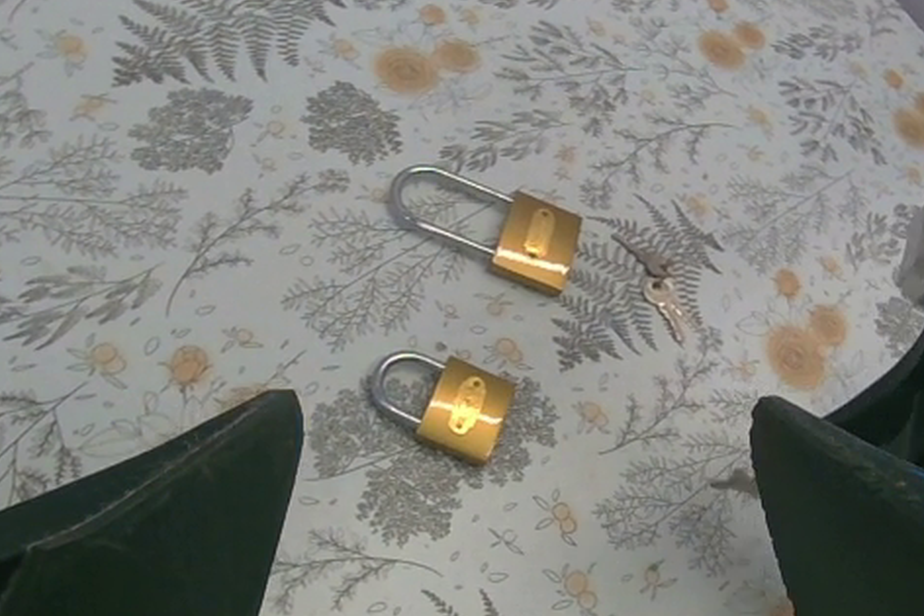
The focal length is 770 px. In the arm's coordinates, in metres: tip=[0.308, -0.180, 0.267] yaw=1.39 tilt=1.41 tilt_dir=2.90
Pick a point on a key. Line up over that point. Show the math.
Key: pixel (656, 290)
Going straight down, the gripper lands at: (358, 608)
Offset right in the image ≈ 0.161 m
Offset up in the image ≈ 0.197 m
Image right, in the arm's axes = (cos(yaw), sin(yaw)) = (cos(1.39), sin(1.39)) = (0.180, 0.984)
Image up, in the arm's axes = (-sin(yaw), cos(yaw)) = (-0.984, 0.180)
Move = offset right × image right + offset up × image up = 0.161 × (0.180, 0.984) + 0.197 × (-0.984, 0.180) = (-0.165, 0.194) m
Target = tip + move = (0.308, -0.180) + (-0.165, 0.194) = (0.143, 0.014) m
Length of the move = √((-0.165)² + 0.194²) = 0.255 m
Lined up before the move (within 0.02 m)? 0.255 ≥ 0.02, so no
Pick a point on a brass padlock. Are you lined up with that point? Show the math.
Brass padlock: pixel (461, 423)
Going straight down, the gripper lands at: (358, 608)
Offset right in the image ≈ 0.038 m
Offset up in the image ≈ 0.088 m
Image right, in the arm's axes = (cos(yaw), sin(yaw)) = (cos(1.39), sin(1.39)) = (0.180, 0.984)
Image up, in the arm's axes = (-sin(yaw), cos(yaw)) = (-0.984, 0.180)
Move = offset right × image right + offset up × image up = 0.038 × (0.180, 0.984) + 0.088 × (-0.984, 0.180) = (-0.080, 0.053) m
Target = tip + move = (0.308, -0.180) + (-0.080, 0.053) = (0.228, -0.127) m
Length of the move = √((-0.080)² + 0.053²) = 0.096 m
Lined up (within 0.02 m)? 0.096 ≥ 0.02, so no
